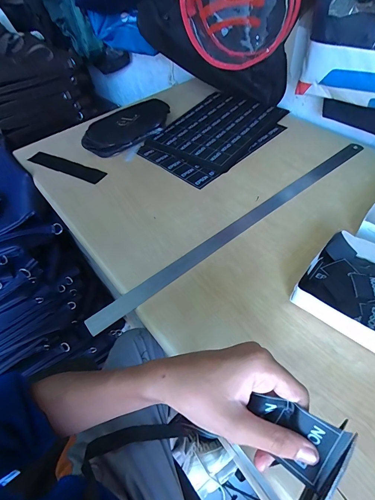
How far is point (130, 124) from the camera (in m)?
0.685
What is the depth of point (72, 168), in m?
0.647
